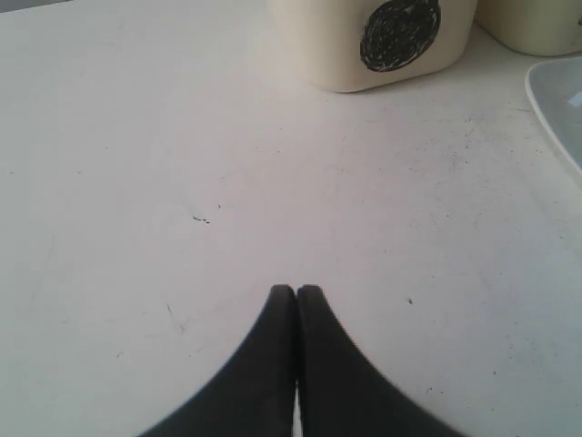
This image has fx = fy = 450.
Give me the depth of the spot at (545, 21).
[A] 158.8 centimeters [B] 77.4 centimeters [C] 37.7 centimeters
C
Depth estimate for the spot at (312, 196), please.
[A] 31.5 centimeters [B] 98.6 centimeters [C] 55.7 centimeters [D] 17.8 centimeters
A
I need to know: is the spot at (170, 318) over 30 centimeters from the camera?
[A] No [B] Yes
A
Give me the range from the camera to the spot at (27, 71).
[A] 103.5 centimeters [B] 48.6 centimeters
B
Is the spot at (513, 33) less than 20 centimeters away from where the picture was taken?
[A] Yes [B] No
B
